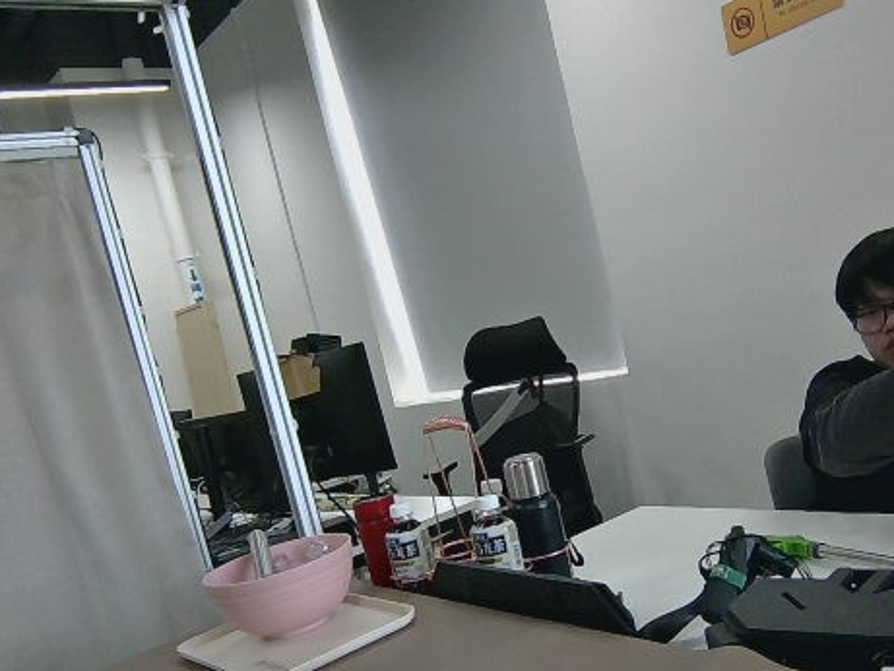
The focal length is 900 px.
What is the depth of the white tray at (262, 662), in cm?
109.6
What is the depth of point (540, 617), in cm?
103.2
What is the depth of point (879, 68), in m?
2.411
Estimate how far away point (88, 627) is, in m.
1.718
